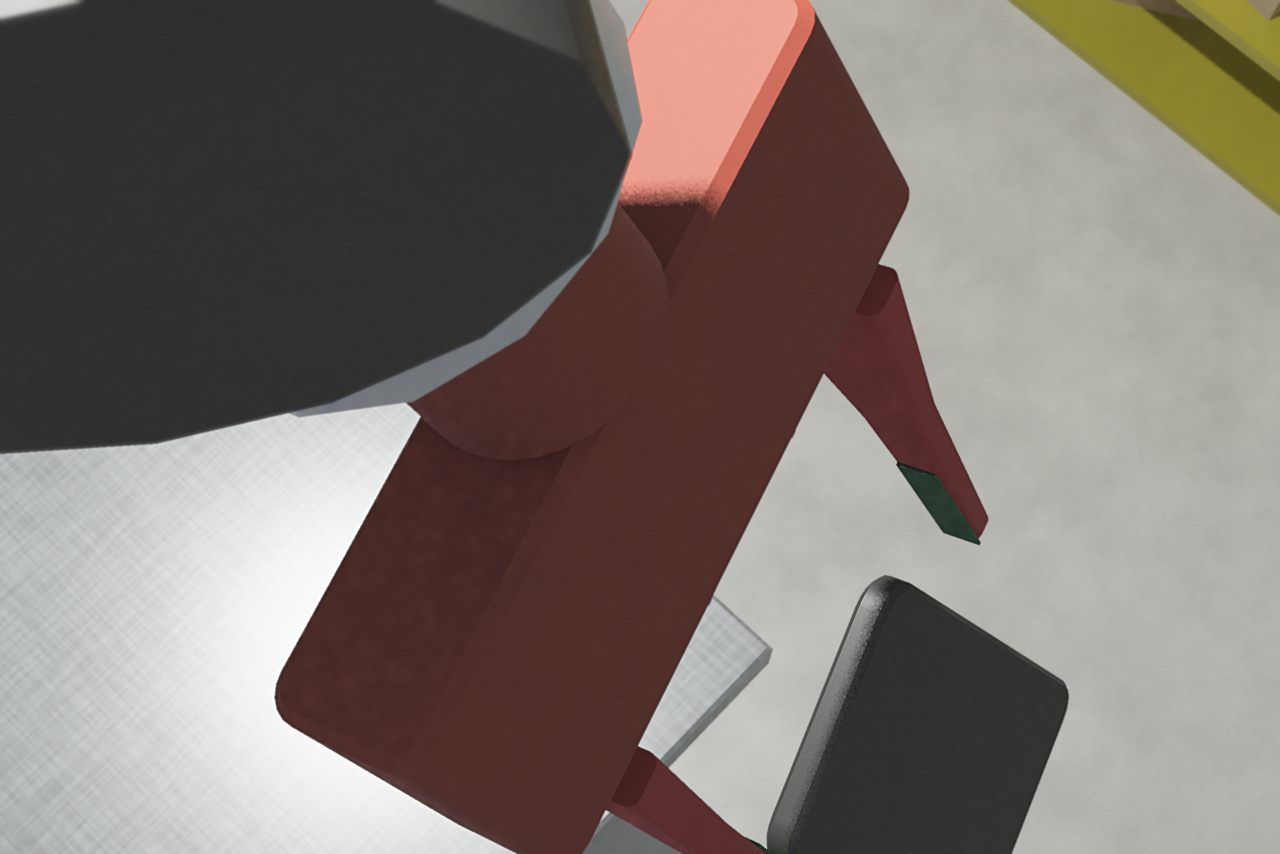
Of the two, the spot at <92, 42> and the spot at <1058, 360>, the one nearest the camera is the spot at <92, 42>.
Of the two, the spot at <593, 719> and the spot at <1141, 539>, the one nearest the camera is the spot at <593, 719>.
Of the two, the spot at <661, 656> and the spot at <391, 748>, the one nearest the camera is the spot at <391, 748>.
The range from the camera to the spot at <759, 269> is 0.343 meters.
